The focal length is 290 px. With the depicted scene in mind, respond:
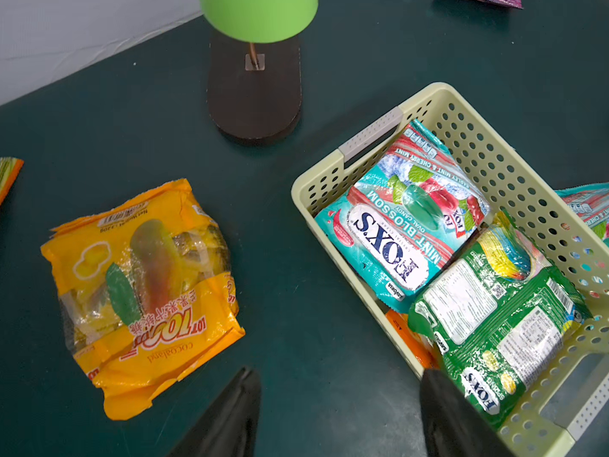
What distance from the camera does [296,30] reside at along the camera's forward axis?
19.2 centimetres

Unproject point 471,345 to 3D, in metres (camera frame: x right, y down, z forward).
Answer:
(0.157, 0.103, 0.252)

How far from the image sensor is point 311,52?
0.40m

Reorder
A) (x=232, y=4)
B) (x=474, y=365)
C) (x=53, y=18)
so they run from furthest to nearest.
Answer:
(x=53, y=18), (x=474, y=365), (x=232, y=4)

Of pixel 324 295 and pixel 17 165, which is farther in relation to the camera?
pixel 17 165

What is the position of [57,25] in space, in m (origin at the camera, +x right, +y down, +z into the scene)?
(-0.291, -0.227, 0.377)

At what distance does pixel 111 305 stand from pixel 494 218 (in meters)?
0.38

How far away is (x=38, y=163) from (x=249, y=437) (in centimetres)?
43.0

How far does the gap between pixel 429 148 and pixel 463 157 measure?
0.195 feet

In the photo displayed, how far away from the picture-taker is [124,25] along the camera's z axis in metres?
0.41

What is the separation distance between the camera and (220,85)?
14.74 inches

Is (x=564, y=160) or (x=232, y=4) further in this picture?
(x=564, y=160)

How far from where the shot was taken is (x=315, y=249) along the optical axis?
33.1cm

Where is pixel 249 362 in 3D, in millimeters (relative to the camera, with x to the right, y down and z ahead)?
(-53, 128, 304)

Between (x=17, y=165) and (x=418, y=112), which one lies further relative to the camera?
(x=17, y=165)

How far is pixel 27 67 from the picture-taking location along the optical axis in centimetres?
39.6

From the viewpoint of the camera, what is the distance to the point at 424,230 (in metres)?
0.27

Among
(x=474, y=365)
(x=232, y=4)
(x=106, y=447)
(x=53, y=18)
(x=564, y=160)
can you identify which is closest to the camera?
(x=232, y=4)

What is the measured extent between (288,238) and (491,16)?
1.489 ft

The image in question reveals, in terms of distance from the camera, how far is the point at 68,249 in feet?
0.92

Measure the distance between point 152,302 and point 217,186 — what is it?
137 mm

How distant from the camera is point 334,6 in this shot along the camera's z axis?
1.389 ft

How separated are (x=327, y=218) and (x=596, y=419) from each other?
34.3 centimetres
